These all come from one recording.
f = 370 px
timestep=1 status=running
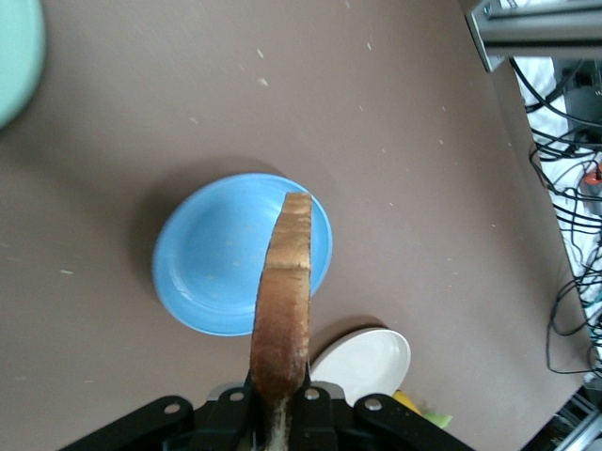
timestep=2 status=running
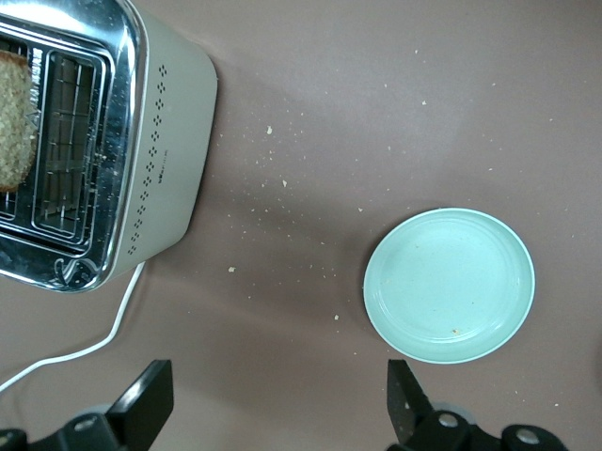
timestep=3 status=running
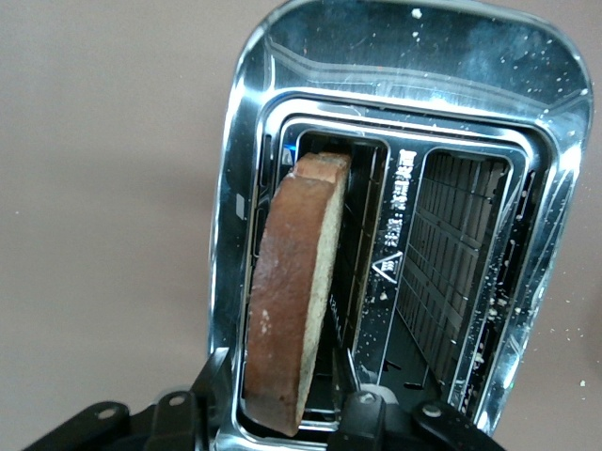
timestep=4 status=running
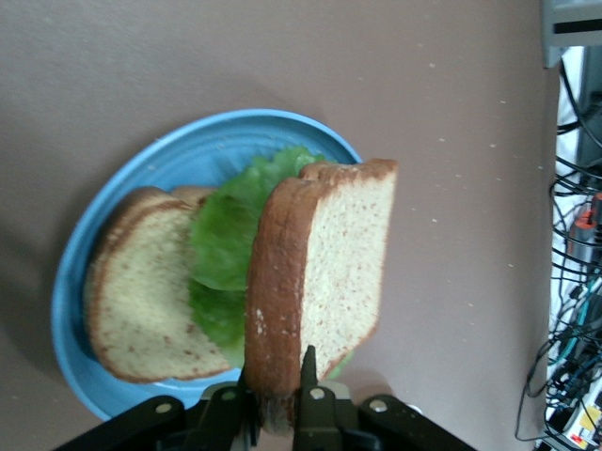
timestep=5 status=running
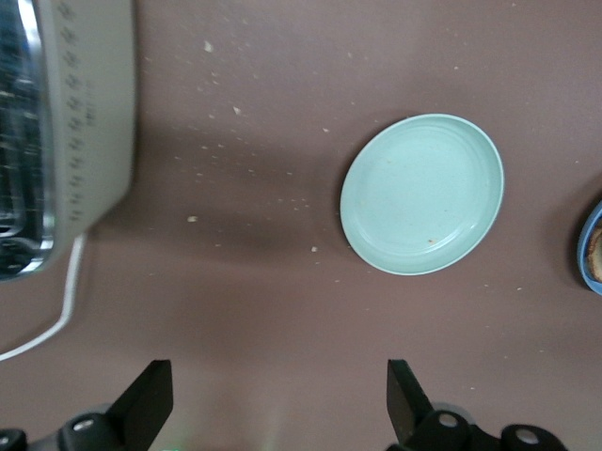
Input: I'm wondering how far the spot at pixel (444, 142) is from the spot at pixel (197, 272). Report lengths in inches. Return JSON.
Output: {"value_in": 13.1}
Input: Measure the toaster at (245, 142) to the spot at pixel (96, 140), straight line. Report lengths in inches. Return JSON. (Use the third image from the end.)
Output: {"value_in": 9.5}
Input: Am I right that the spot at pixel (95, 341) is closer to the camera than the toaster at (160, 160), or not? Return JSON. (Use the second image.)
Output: {"value": false}
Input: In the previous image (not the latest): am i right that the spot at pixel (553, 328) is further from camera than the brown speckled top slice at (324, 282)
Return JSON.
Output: {"value": true}
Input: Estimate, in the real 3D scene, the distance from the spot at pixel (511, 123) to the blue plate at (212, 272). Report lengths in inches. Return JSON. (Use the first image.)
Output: {"value_in": 18.1}
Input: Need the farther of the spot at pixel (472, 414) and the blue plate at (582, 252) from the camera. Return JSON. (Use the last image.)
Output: {"value": "spot at pixel (472, 414)"}
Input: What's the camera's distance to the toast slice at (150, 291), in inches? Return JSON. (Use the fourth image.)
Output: {"value_in": 6.8}
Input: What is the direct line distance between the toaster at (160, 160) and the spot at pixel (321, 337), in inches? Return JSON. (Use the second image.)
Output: {"value_in": 12.0}
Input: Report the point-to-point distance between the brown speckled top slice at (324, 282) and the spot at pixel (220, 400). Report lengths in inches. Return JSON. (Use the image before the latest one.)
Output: {"value_in": 2.6}
